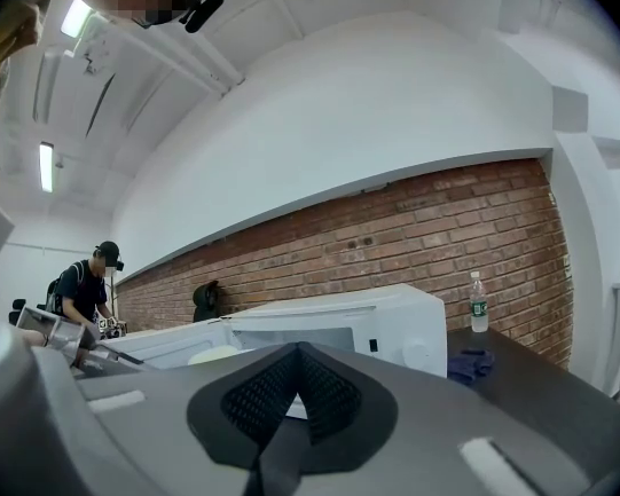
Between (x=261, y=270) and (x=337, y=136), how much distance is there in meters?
0.792

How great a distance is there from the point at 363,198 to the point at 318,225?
254 millimetres

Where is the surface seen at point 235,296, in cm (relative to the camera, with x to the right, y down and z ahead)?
(-46.6, 29.9, 100.0)

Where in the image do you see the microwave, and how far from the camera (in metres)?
[359,314], 0.270 metres

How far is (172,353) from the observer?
0.234m

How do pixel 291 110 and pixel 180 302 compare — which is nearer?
pixel 291 110

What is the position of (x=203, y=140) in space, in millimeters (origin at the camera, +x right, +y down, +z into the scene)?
(-871, -912, 1177)

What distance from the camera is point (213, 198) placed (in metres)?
0.995

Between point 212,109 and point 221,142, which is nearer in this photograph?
point 221,142

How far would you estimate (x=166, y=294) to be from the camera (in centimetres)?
134.2

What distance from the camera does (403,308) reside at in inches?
8.95

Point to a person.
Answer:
[81,291]

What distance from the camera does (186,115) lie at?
4.841 ft

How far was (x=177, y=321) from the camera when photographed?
1237 millimetres

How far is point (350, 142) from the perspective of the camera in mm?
713

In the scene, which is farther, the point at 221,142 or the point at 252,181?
the point at 221,142

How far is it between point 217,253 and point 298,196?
28.76 inches

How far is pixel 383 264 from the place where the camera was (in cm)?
72.4

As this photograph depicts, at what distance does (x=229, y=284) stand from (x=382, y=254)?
0.908 m
